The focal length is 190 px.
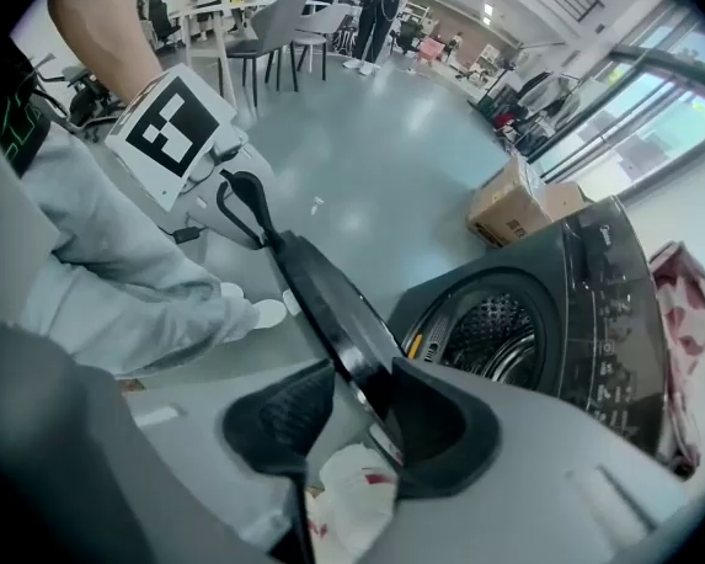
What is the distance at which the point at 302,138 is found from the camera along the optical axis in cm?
99.9

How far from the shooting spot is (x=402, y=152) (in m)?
1.174

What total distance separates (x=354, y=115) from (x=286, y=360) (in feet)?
5.756

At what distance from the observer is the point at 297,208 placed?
34.54 inches

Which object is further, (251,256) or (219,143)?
(251,256)

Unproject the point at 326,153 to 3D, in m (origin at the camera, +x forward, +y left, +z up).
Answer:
(1.008, 0.172, 0.802)

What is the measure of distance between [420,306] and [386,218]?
1.841ft

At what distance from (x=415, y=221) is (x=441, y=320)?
2.286ft

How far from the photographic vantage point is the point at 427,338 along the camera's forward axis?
1.753ft

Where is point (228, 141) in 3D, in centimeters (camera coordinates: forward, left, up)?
(11.7, 10.7, 11.6)

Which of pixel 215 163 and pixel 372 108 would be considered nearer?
pixel 215 163

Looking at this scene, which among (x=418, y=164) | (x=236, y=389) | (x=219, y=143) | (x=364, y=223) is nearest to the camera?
(x=219, y=143)

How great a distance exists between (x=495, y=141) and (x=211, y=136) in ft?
10.977

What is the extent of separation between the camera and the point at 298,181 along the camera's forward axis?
917 mm

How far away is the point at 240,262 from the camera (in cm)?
73.8

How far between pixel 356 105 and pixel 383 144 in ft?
1.887

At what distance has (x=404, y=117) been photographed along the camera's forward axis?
1.333m

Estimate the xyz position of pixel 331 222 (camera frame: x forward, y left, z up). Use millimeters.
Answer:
(904, 107, 300)

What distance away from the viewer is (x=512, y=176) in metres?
0.799

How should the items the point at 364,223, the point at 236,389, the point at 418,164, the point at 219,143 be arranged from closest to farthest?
the point at 219,143 < the point at 236,389 < the point at 364,223 < the point at 418,164

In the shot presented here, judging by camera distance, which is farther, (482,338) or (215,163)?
(482,338)

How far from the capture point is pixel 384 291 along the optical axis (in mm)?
878

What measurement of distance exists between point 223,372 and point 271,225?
0.751 m
